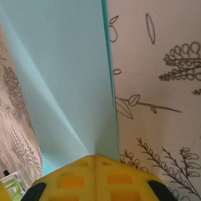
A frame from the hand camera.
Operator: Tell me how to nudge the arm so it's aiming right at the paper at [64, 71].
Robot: left 1.7 centimetres; up 5.0 centimetres
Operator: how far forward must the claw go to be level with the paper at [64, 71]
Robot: 1.2 centimetres
